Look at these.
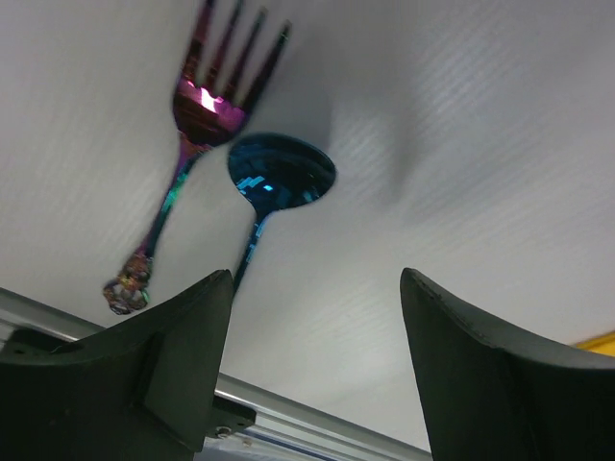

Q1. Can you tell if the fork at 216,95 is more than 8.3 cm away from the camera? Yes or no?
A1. Yes.

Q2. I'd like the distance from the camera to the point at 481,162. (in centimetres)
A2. 14.2 cm.

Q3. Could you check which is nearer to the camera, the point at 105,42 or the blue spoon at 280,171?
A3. The point at 105,42.

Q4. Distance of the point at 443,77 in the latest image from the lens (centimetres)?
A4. 12.1 cm.

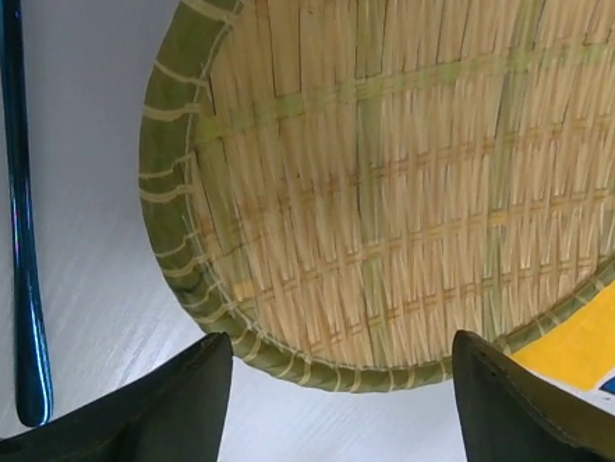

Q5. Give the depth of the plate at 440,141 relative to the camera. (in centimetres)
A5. 16.3 cm.

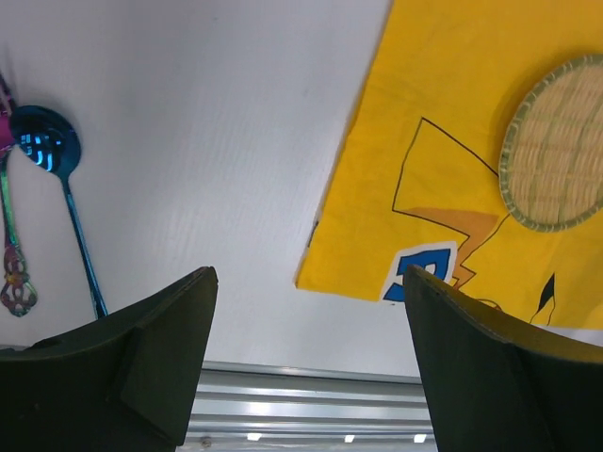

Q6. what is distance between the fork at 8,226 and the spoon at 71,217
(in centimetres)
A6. 4.3 cm.

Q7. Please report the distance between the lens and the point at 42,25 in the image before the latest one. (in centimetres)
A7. 12.7 cm.

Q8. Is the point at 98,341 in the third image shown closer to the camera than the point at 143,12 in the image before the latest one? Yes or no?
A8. Yes.

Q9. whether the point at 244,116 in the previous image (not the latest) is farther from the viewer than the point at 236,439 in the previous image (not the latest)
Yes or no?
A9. No.

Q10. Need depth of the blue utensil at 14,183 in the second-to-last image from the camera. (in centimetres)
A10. 14.5 cm.

